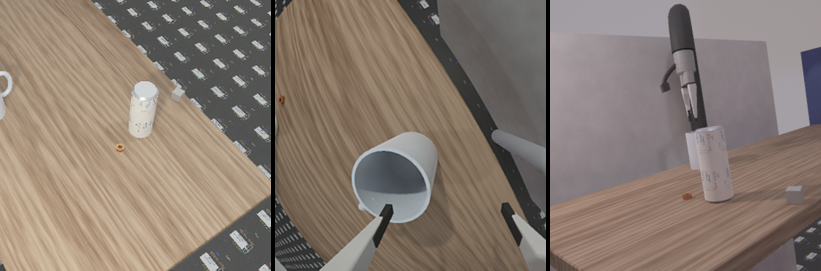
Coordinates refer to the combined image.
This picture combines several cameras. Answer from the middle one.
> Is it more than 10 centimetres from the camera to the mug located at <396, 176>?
Yes.
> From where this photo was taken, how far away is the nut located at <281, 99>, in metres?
0.297 metres.
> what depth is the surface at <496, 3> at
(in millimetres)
262 millimetres.
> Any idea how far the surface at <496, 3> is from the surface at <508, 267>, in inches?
23.7 inches.
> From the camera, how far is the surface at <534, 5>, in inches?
6.6 inches.
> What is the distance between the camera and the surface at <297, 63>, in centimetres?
27.7 centimetres.
